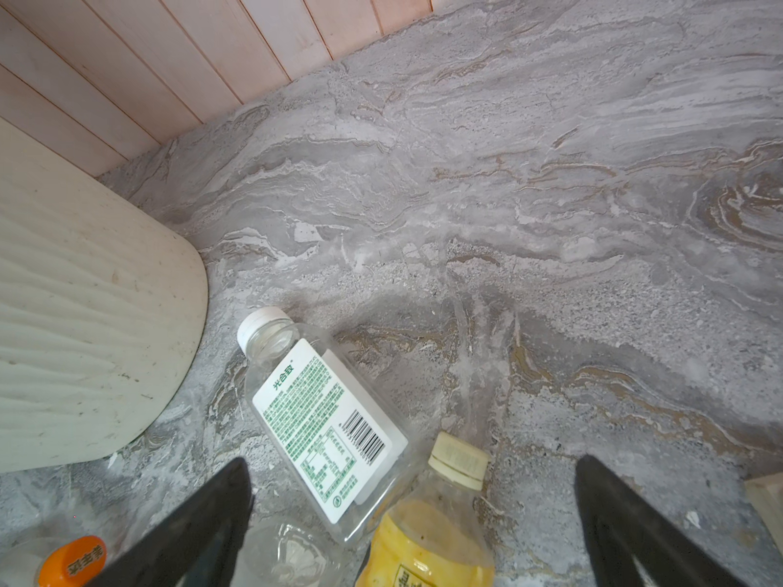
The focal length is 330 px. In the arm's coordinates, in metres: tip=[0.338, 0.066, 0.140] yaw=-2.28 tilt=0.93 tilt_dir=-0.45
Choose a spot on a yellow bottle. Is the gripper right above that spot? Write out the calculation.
Yellow bottle: pixel (431, 544)
Spot straight below the gripper: (461, 460)
Offset right in the picture ≈ -0.013 m
Offset up in the picture ≈ -0.031 m
Picture right, in the arm's axes = (cos(yaw), sin(yaw)) = (cos(-2.28), sin(-2.28)) = (-0.651, -0.759)
Picture up, in the arm's axes = (-sin(yaw), cos(yaw)) = (0.759, -0.651)
Move = offset right × picture right + offset up × picture up = -0.013 × (-0.651, -0.759) + (-0.031) × (0.759, -0.651) = (-0.015, 0.030) m
New position = tip + move = (0.338, 0.066) + (-0.015, 0.030) = (0.323, 0.096) m
Distance to move = √((-0.015)² + 0.030²) = 0.034 m
Lined up (within 0.02 m)? 0.034 ≥ 0.02, so no
